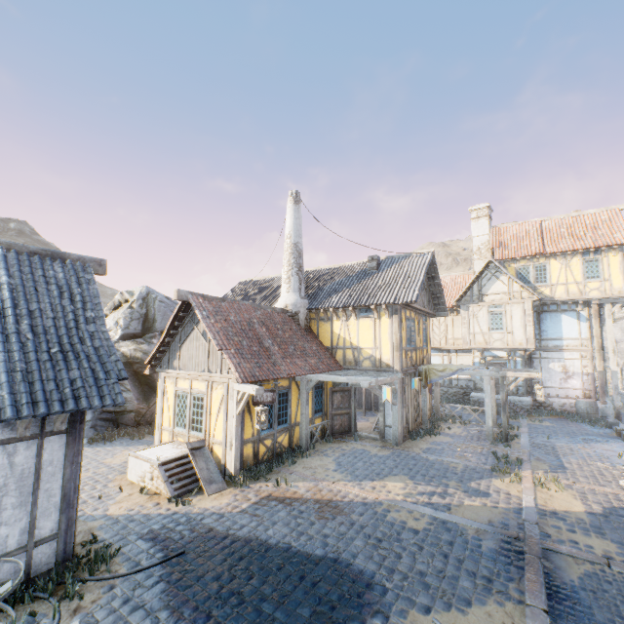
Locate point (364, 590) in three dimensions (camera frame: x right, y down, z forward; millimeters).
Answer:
(869, 4635, 5195)

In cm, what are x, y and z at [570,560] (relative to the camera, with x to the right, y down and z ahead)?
(500, 479, 602)

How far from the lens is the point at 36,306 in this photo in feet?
19.3

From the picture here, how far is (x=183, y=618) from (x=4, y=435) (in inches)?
158

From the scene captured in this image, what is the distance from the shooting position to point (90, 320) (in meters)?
6.46

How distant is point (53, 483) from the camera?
5.55 meters

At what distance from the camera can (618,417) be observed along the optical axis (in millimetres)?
17578

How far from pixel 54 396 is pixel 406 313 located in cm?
1268

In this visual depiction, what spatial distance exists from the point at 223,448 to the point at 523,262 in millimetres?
21136

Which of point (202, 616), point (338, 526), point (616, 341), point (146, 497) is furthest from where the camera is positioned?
point (616, 341)

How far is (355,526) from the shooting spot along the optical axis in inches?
278

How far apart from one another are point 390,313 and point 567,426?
38.5ft

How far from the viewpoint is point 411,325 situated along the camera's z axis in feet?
49.8

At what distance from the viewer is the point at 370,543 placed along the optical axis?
643 centimetres

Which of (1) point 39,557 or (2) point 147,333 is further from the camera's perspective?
(2) point 147,333

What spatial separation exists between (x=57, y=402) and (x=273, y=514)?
5.31 metres

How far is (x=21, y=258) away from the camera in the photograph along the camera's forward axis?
6.42 metres

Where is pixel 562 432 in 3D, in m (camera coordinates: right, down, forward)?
(12.07, 5.81, 15.05)

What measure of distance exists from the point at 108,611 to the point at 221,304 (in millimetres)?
8433

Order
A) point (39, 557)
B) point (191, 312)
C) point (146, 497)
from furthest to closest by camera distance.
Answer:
point (191, 312)
point (146, 497)
point (39, 557)

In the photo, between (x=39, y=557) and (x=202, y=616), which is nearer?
(x=202, y=616)

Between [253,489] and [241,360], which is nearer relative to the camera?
[253,489]

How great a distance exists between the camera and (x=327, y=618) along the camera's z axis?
15.3ft
